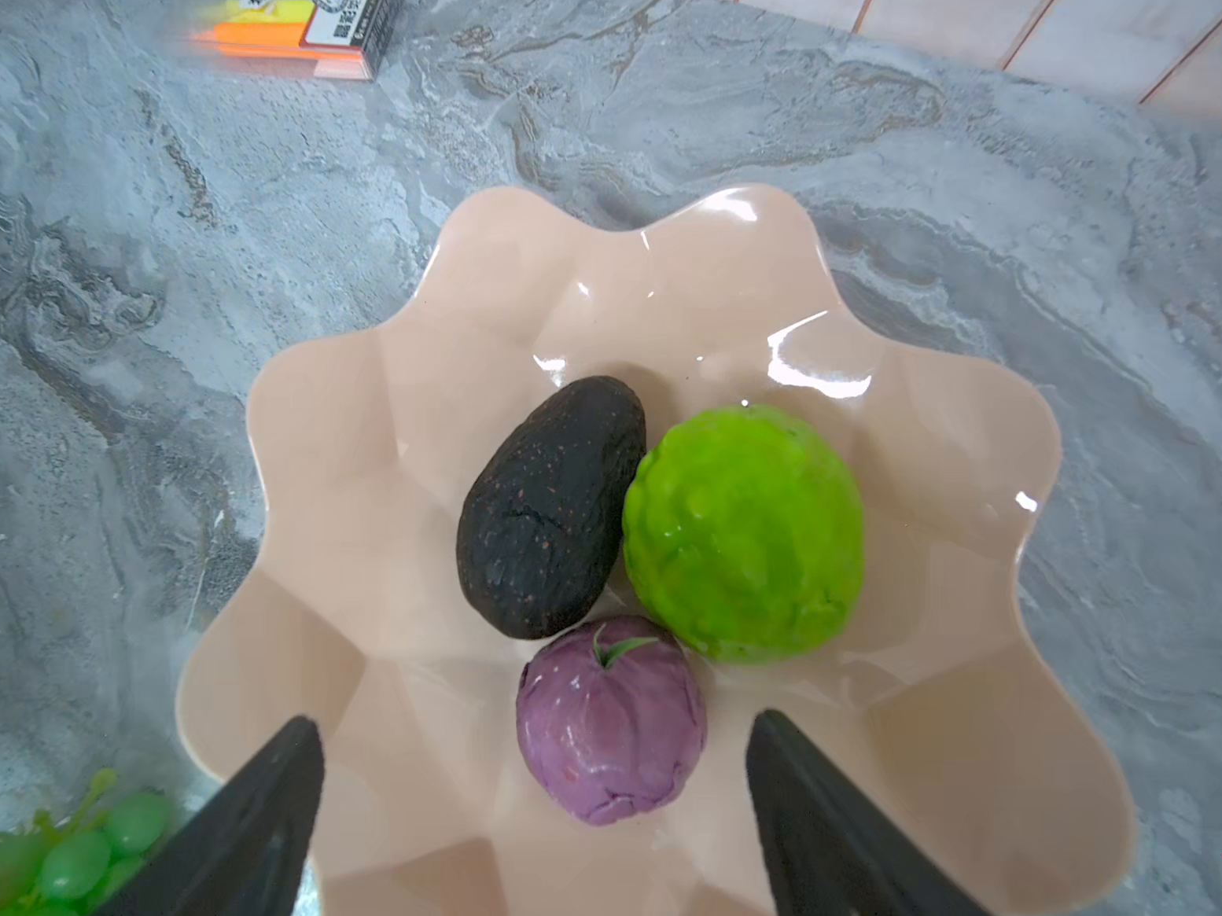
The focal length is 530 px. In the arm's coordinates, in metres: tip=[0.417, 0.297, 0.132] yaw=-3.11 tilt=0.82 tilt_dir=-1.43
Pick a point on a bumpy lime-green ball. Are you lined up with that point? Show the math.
Bumpy lime-green ball: at (741, 505)
Where the gripper would land if it went straight down: (564, 711)
Offset right in the image ≈ 0.050 m
Offset up in the image ≈ 0.049 m
Image right, in the arm's axes = (cos(yaw), sin(yaw)) = (cos(-3.11), sin(-3.11)) = (-1.000, -0.032)
Image up, in the arm's axes = (-sin(yaw), cos(yaw)) = (0.032, -1.000)
Move = offset right × image right + offset up × image up = 0.050 × (-1.000, -0.032) + 0.049 × (0.032, -1.000) = (-0.048, -0.051) m
Target = tip + move = (0.417, 0.297) + (-0.048, -0.051) = (0.369, 0.246) m
Distance to move = √((-0.048)² + (-0.051)²) = 0.070 m
Lined up (within 0.02 m)? 0.070 ≥ 0.02, so no
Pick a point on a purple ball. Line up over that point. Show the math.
Purple ball: at (610, 725)
Where the gripper would land if it went straight down: (564, 711)
Offset right in the image ≈ 0.013 m
Offset up in the image ≈ -0.002 m
Image right, in the arm's axes = (cos(yaw), sin(yaw)) = (cos(-3.11), sin(-3.11)) = (-1.000, -0.032)
Image up, in the arm's axes = (-sin(yaw), cos(yaw)) = (0.032, -1.000)
Move = offset right × image right + offset up × image up = 0.013 × (-1.000, -0.032) + (-0.002) × (0.032, -1.000) = (-0.013, 0.002) m
Target = tip + move = (0.417, 0.297) + (-0.013, 0.002) = (0.404, 0.299) m
Distance to move = √((-0.013)² + 0.002²) = 0.013 m
Already lined up (within 0.02 m)? 0.013 < 0.02, so yes
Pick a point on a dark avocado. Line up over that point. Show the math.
Dark avocado: at (542, 513)
Where the gripper would land if it went straight down: (564, 711)
Offset right in the image ≈ -0.006 m
Offset up in the image ≈ 0.054 m
Image right, in the arm's axes = (cos(yaw), sin(yaw)) = (cos(-3.11), sin(-3.11)) = (-1.000, -0.032)
Image up, in the arm's axes = (-sin(yaw), cos(yaw)) = (0.032, -1.000)
Move = offset right × image right + offset up × image up = -0.006 × (-1.000, -0.032) + 0.054 × (0.032, -1.000) = (0.008, -0.054) m
Target = tip + move = (0.417, 0.297) + (0.008, -0.054) = (0.425, 0.243) m
Distance to move = √(0.008² + (-0.054)²) = 0.055 m
Already lined up (within 0.02 m)? 0.055 ≥ 0.02, so no
